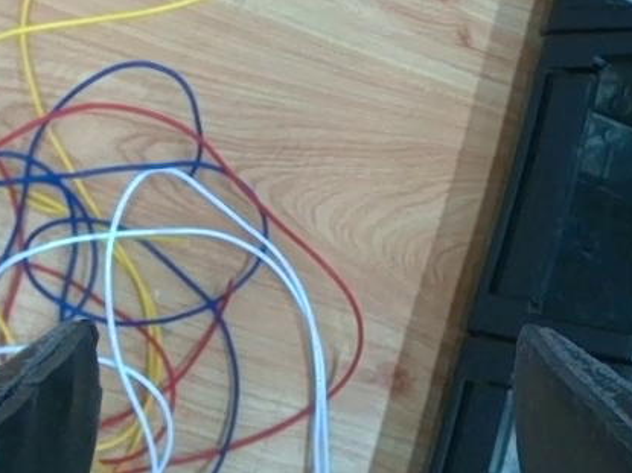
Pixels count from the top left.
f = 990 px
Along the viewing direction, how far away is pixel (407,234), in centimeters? 38.6 centimetres
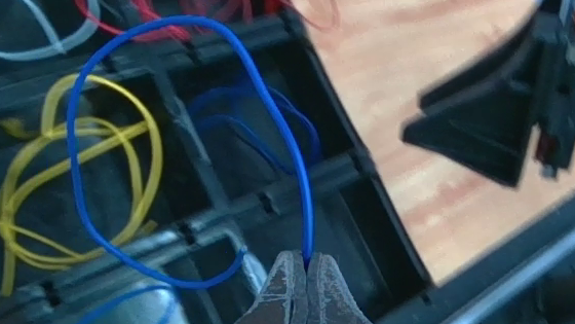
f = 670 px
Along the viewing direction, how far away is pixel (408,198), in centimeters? 63.1 centimetres
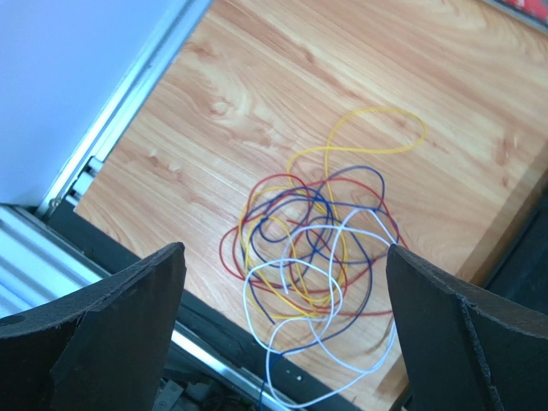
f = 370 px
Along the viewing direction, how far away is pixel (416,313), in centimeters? 11.4 centimetres
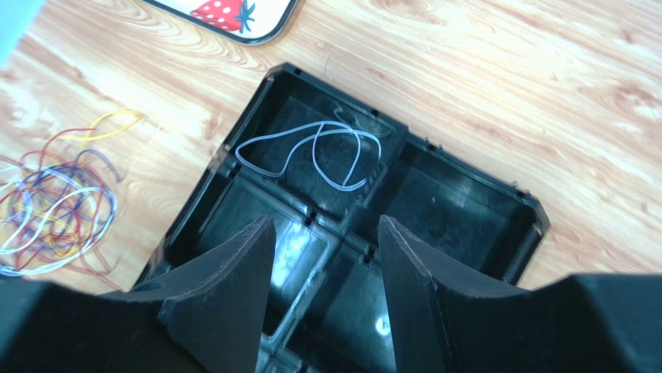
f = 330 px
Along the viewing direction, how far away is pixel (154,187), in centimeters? 41.8 centimetres
